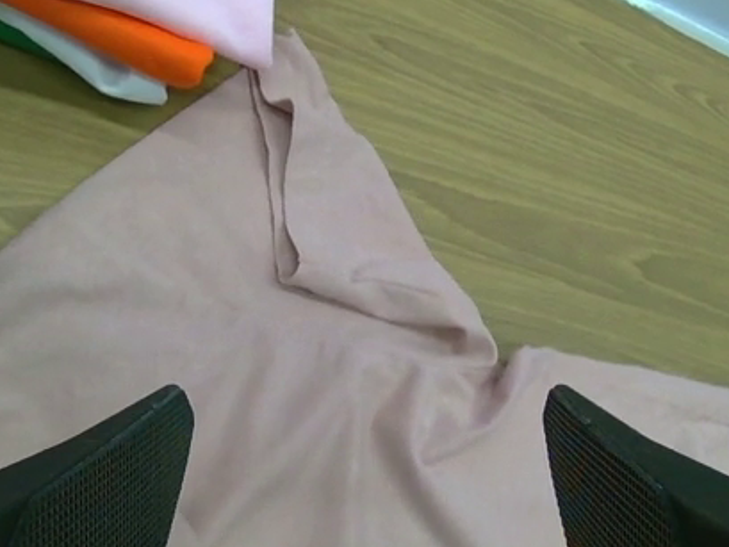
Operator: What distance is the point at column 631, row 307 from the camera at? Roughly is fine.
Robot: 43 centimeters
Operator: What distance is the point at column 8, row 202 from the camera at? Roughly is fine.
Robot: 30 centimeters
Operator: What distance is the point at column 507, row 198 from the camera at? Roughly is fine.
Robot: 42 centimeters
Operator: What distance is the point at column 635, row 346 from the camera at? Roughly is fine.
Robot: 42 centimeters
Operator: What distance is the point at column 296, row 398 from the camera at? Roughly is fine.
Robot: 32 centimeters
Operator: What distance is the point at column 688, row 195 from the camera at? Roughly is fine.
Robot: 50 centimeters
